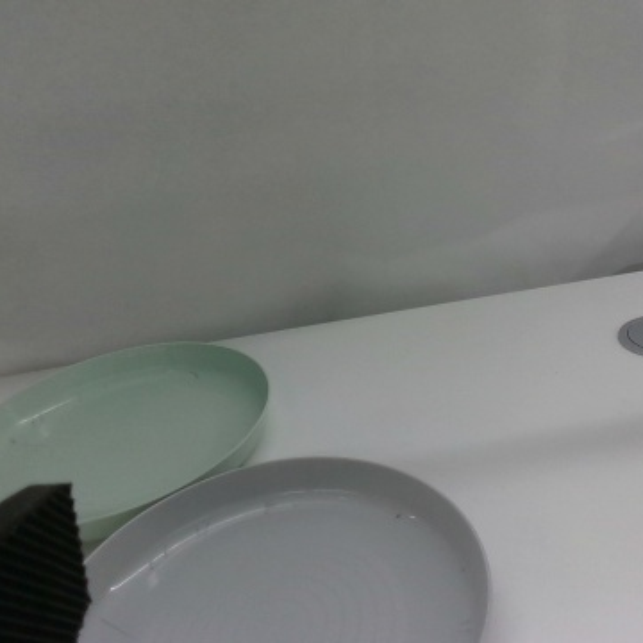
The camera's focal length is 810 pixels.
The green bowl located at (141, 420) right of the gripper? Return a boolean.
False
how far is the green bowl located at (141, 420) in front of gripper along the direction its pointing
~36.5 cm
